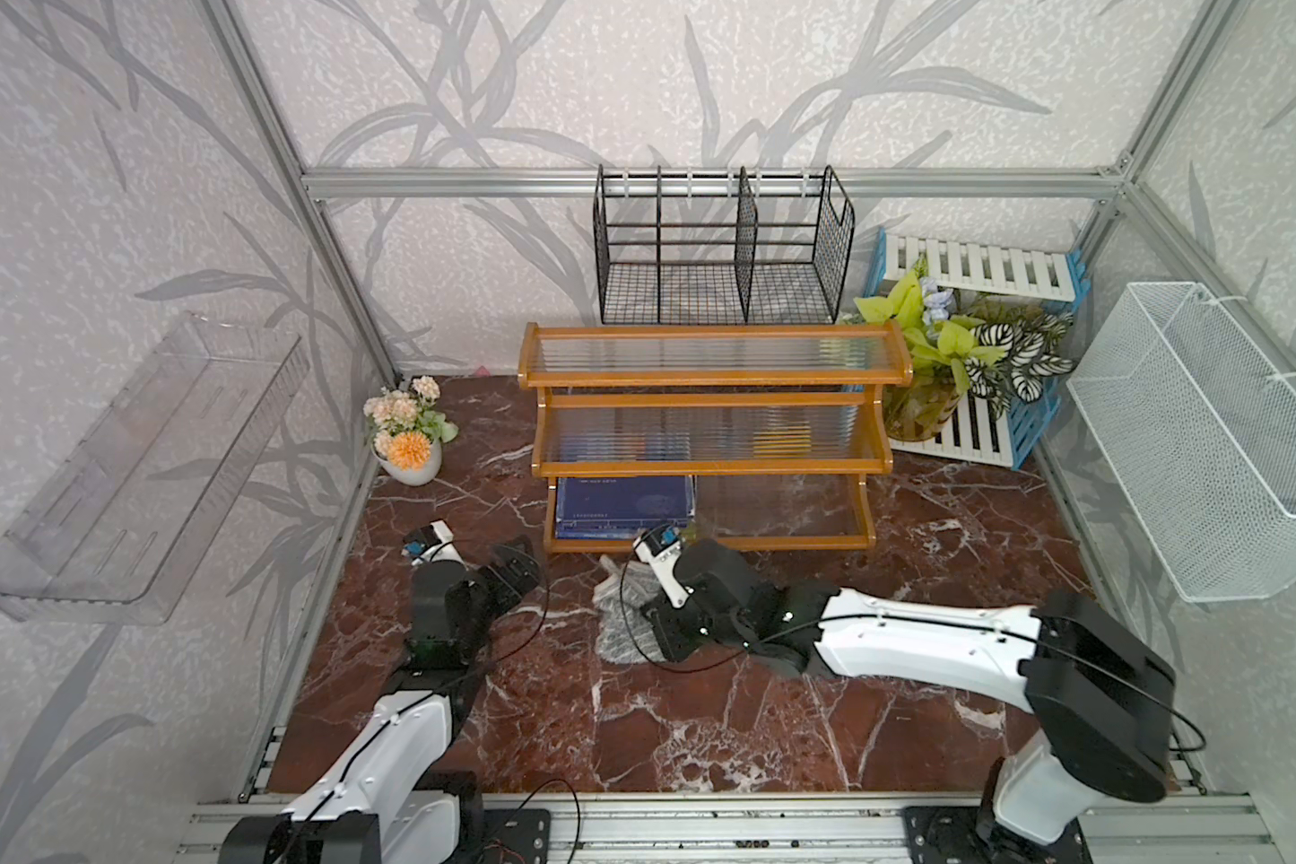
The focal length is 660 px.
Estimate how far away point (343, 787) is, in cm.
47.6
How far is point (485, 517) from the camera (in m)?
1.04
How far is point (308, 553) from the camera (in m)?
1.01
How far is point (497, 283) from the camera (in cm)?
112.1
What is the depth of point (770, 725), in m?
0.84
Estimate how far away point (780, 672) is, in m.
0.62
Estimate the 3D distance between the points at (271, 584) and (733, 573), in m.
0.69
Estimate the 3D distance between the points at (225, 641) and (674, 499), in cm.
61.2
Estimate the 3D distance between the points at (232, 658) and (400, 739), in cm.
45.4
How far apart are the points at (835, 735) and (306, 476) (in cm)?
84.9
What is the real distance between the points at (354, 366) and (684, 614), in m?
0.78
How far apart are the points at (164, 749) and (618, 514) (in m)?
0.59
